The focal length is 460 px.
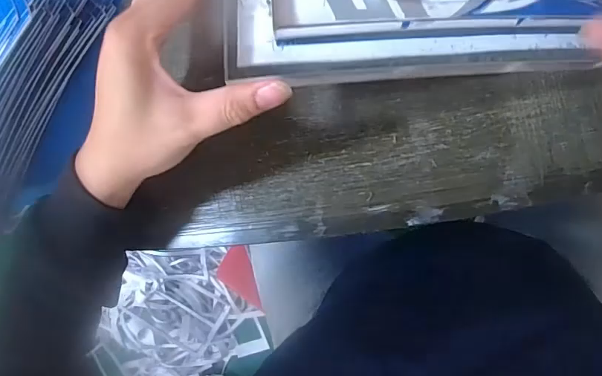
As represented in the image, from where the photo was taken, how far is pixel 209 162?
0.306m

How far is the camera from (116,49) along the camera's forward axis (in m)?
0.218

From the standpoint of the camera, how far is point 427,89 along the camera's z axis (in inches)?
10.96

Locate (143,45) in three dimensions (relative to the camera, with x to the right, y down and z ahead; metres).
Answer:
(-0.082, -0.069, 0.214)

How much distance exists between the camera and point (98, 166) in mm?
238

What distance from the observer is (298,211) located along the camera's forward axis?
11.42 inches

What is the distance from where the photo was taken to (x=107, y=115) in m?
0.230

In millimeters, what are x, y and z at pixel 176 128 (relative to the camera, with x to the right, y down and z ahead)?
(-63, -28, 222)

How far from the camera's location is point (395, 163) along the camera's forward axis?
0.913ft

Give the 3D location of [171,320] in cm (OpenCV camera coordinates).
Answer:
(-42.5, 43.1, 139.7)

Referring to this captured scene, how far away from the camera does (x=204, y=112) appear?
21.6cm

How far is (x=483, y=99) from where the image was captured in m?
0.269
